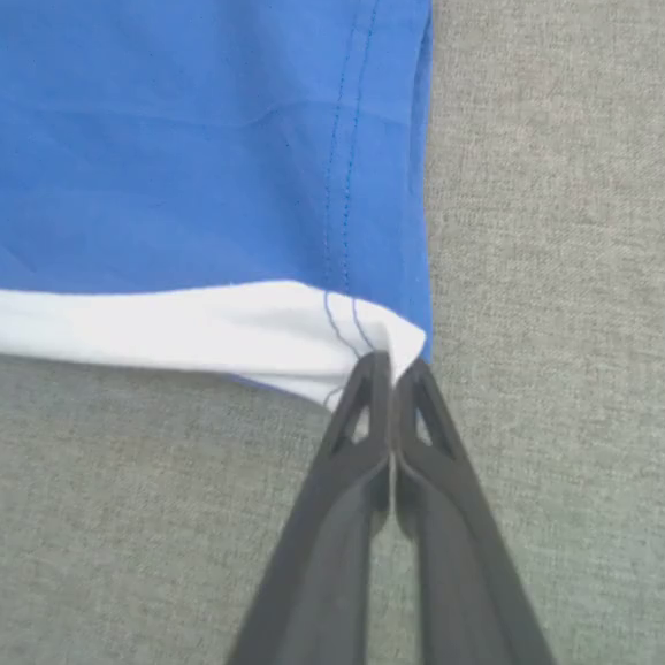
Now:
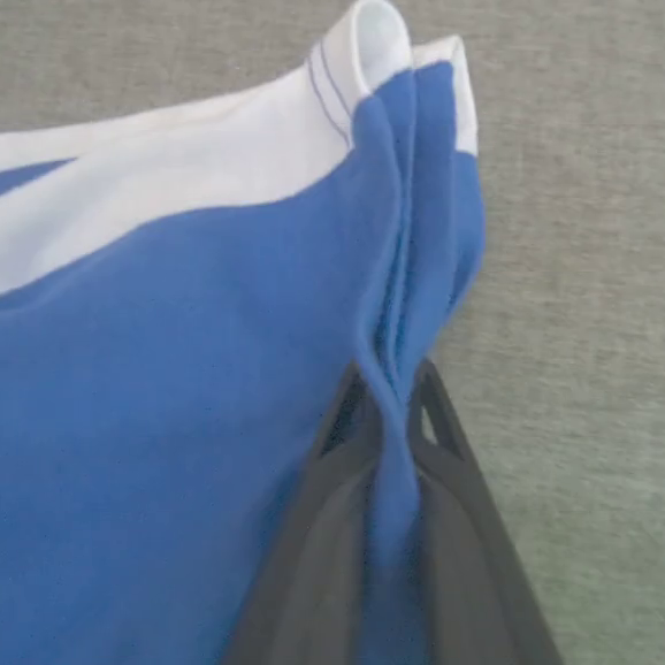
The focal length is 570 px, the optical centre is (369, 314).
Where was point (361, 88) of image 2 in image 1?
out of view
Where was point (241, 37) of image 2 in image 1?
out of view
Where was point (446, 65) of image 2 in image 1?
out of view
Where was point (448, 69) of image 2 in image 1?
out of view
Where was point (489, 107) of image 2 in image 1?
out of view
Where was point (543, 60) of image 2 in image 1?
out of view
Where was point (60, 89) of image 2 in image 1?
out of view
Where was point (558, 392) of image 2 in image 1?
out of view
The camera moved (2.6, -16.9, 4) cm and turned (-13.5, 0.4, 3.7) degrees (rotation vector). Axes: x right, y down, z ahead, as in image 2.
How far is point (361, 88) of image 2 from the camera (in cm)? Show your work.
Same point in image 1: out of view, so can't triangulate
Depth ≈ 11.8 cm
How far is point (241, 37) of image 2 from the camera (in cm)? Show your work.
Same point in image 1: out of view, so can't triangulate
Depth ≈ 13.2 cm
